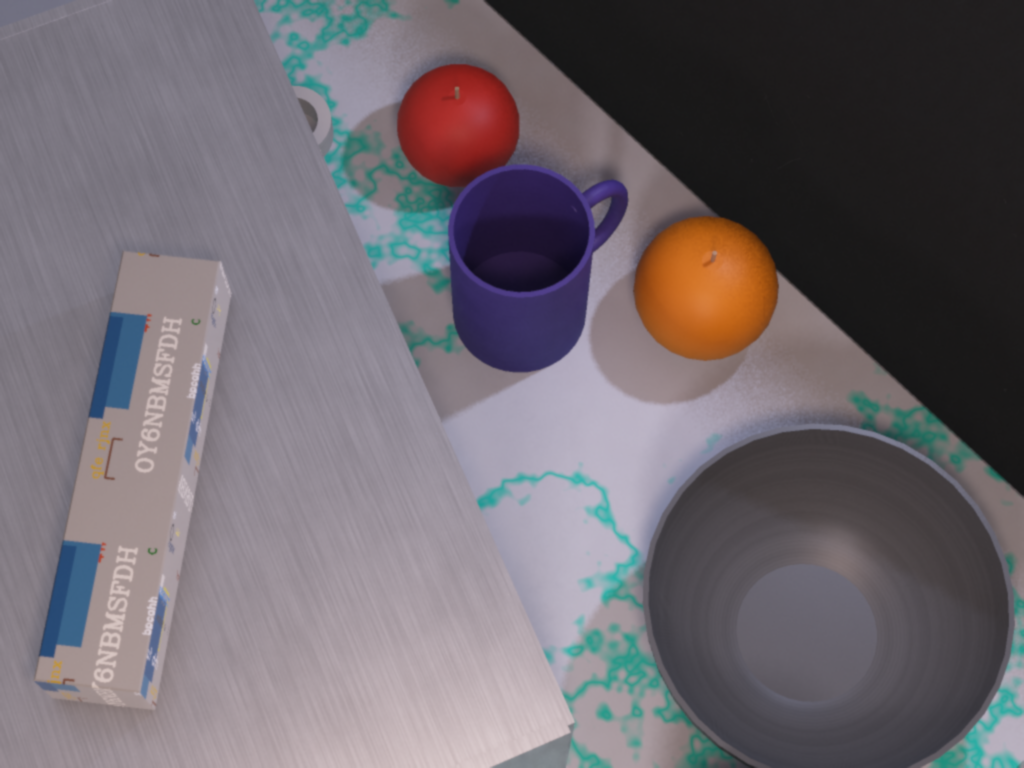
the mug located at 525,253 depth (from camera) = 1.14 m
the box located at 135,483 depth (from camera) = 0.80 m
the bowl located at 828,602 depth (from camera) = 1.06 m
the surface at 321,119 depth (from camera) = 1.15 m
